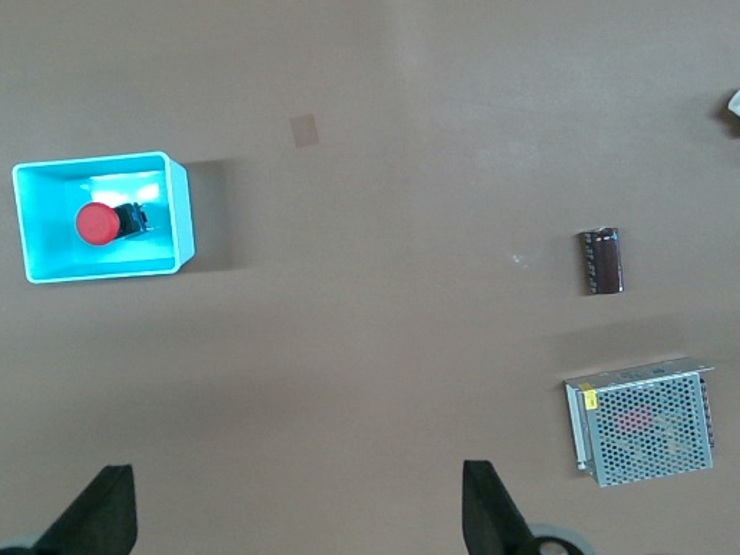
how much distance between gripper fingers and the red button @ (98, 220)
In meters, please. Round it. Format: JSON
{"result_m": 0.39}
